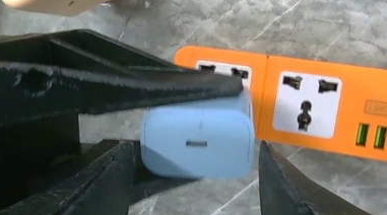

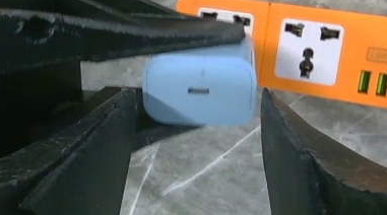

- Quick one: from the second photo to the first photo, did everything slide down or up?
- Down.
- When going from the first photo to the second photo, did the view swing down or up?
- Down.
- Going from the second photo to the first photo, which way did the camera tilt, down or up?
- Up.
